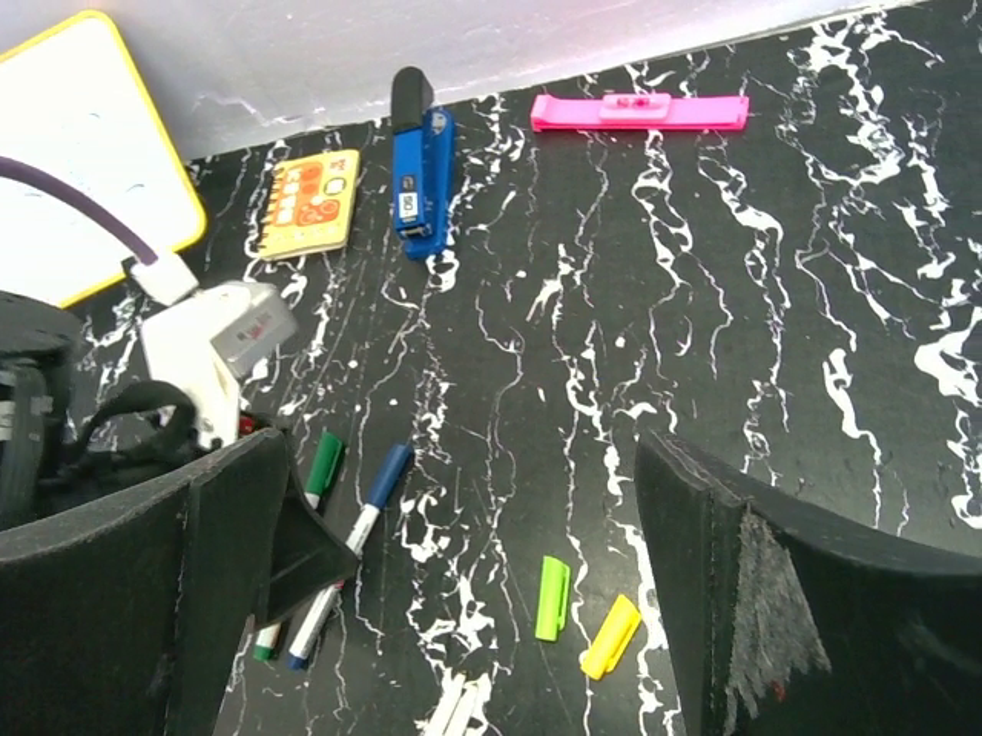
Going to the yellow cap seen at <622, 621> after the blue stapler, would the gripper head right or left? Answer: right
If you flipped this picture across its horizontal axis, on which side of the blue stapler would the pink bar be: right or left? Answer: right
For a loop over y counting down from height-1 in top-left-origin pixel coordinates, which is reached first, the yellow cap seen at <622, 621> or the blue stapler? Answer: the yellow cap
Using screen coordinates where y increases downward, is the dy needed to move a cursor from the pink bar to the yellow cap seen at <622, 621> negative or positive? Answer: positive
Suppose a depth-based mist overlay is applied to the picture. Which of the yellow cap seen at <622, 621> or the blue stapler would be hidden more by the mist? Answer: the blue stapler
